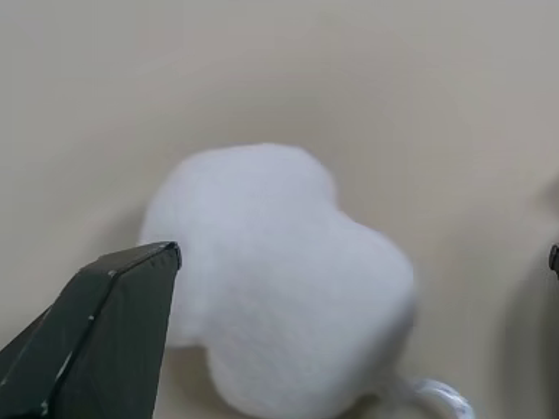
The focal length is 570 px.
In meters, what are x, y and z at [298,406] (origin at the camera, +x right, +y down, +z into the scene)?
(0.004, 0.040, 0.115)

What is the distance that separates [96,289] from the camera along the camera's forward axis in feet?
0.244

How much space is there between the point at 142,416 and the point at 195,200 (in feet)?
0.139

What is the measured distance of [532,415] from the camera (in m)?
0.126

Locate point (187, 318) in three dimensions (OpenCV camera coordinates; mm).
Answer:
(-18, 21, 113)

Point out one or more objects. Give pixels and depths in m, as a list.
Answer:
- white fluffy charm [279,281]: 0.112 m

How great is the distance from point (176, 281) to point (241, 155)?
0.094 ft

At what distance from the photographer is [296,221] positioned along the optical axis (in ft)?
0.384

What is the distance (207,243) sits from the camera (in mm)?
111

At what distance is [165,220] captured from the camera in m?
0.111

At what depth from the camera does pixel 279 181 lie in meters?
0.118

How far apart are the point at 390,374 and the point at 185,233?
5.8 centimetres

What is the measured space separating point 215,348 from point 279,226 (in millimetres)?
28

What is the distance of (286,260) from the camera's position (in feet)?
0.371

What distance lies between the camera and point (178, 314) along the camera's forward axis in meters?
0.113
